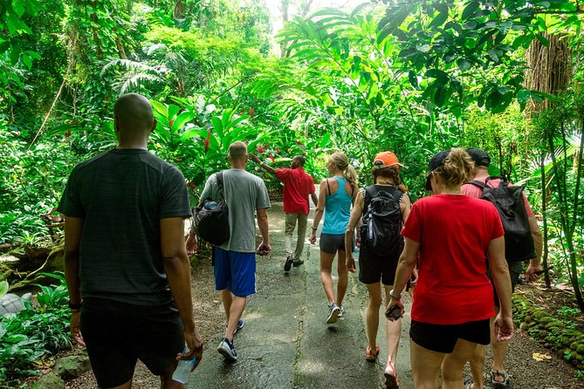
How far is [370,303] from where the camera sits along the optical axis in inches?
130

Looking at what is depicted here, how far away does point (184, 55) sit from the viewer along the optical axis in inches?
401

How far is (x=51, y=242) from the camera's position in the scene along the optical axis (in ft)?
21.9

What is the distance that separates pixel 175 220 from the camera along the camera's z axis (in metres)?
1.79

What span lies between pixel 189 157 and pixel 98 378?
515 cm

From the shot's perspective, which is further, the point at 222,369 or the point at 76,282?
the point at 222,369

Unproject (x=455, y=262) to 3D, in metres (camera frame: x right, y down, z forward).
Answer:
(0.95, 0.39, 2.11)

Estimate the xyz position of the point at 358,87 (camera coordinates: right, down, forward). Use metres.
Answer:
(1.01, -1.63, 5.52)

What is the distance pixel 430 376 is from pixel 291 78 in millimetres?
4642

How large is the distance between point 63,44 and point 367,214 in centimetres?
957

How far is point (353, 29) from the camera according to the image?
4191 mm

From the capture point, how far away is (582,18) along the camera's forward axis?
3768 mm

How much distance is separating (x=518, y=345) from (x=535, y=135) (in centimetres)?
235

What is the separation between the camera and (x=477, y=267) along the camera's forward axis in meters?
2.14

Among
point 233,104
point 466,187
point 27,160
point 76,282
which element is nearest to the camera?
point 76,282

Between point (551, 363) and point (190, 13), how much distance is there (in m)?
15.1

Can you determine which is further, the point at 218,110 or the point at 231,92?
the point at 231,92

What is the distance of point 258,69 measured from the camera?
1003 centimetres

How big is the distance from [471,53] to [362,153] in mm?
4135

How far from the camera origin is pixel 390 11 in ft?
8.46

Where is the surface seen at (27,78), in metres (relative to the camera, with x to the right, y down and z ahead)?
(-8.77, -3.86, 12.05)

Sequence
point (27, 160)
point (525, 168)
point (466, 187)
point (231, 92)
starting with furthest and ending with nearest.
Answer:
1. point (231, 92)
2. point (27, 160)
3. point (525, 168)
4. point (466, 187)

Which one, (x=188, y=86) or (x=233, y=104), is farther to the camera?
(x=233, y=104)
